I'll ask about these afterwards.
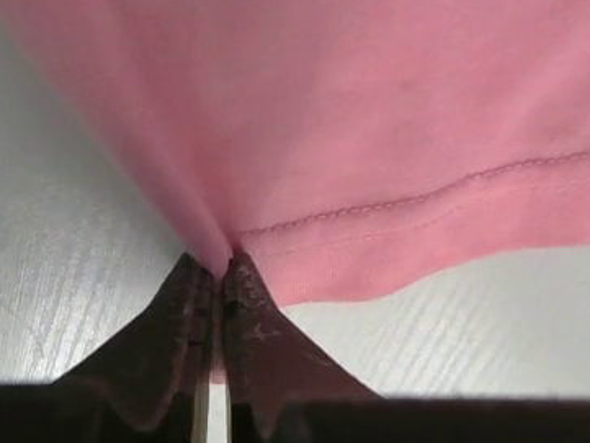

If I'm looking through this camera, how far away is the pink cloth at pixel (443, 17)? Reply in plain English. The estimated depth of the pink cloth at pixel (443, 17) from the camera is 5in.
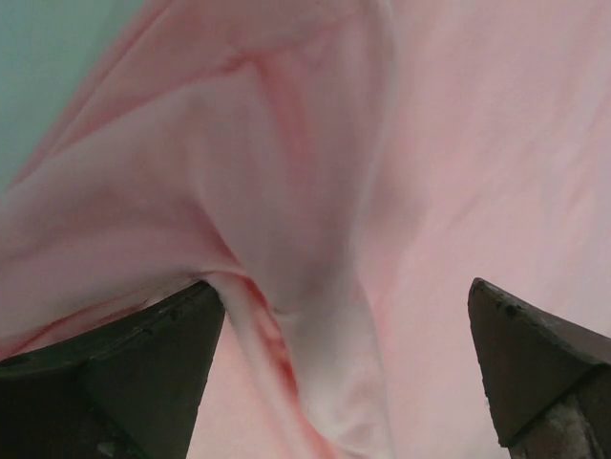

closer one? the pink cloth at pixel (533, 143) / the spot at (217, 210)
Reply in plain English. In the comparison between the pink cloth at pixel (533, 143) and the spot at (217, 210), the closer to the camera is the spot at (217, 210).
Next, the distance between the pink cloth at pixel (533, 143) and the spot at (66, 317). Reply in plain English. The pink cloth at pixel (533, 143) and the spot at (66, 317) sit about 8in from each other.
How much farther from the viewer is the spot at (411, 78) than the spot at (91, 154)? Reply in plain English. The distance from the camera to the spot at (411, 78) minus the distance to the spot at (91, 154) comes out to 1in.
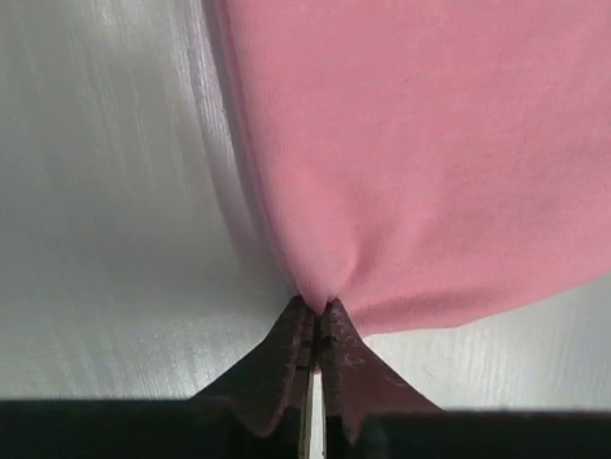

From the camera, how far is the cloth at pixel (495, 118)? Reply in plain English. Along the camera's viewing axis, the cloth at pixel (495, 118) is 6in out.
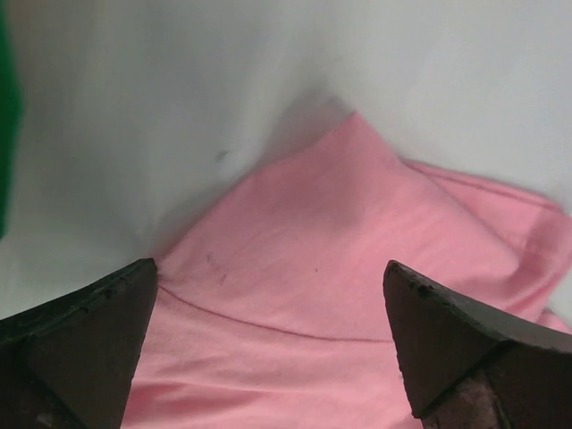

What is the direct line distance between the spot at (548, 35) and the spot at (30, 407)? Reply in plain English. The distance from the spot at (548, 35) to the spot at (30, 407) is 9in.
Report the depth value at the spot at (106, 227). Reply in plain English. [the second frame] The estimated depth of the spot at (106, 227) from the camera is 5in.
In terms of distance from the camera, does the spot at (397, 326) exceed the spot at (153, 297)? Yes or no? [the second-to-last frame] Yes.
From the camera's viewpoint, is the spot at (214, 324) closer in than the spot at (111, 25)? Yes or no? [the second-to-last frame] No.
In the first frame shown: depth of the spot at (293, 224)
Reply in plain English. In camera coordinates, the spot at (293, 224) has a depth of 6in.
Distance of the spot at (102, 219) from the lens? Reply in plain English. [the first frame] The spot at (102, 219) has a depth from the camera of 5in.
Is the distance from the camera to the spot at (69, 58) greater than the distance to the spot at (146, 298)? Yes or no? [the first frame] No.
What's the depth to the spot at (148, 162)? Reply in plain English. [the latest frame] The spot at (148, 162) is at a depth of 5in.
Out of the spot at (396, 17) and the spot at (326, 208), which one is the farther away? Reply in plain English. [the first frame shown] Checking the spot at (396, 17) against the spot at (326, 208), the farther from the camera turns out to be the spot at (326, 208).
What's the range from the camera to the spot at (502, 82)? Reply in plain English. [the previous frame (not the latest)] The depth of the spot at (502, 82) is 6in.
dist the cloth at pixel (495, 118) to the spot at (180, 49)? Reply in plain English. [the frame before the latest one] The distance of the cloth at pixel (495, 118) from the spot at (180, 49) is about 3in.
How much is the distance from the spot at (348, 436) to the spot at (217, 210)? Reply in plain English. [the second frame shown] distance from the spot at (348, 436) to the spot at (217, 210) is roughly 5in
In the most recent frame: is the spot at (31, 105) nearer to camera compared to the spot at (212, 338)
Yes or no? Yes.
